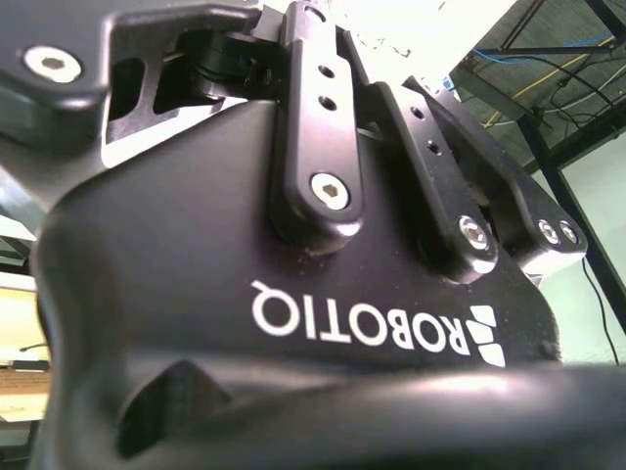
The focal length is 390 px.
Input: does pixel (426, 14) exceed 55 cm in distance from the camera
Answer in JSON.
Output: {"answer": false}
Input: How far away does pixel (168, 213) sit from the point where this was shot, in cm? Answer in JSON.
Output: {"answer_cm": 6.6}
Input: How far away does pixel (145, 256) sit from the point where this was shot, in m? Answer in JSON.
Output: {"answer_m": 0.060}
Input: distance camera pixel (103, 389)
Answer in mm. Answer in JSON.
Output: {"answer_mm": 51}
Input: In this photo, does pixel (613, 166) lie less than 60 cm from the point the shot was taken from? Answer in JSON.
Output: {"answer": false}
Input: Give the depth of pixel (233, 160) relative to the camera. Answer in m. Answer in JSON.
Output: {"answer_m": 0.080}
